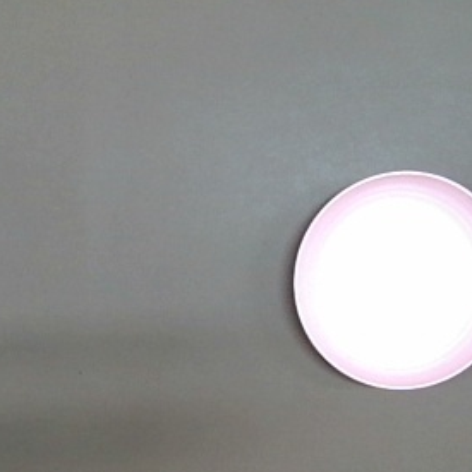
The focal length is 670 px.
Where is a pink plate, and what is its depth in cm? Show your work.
Position in the image: (404, 266)
Endpoints: (403, 172), (403, 388)
Size in the image = 388 − 172 = 216 px
Real size ≈ 19.7 cm
Distance from the camera = focal length × real size / size in the image = 670 × 19.7 / 216 = 61.1 cm
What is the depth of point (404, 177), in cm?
59.7
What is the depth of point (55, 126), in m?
0.611
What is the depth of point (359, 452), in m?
0.636
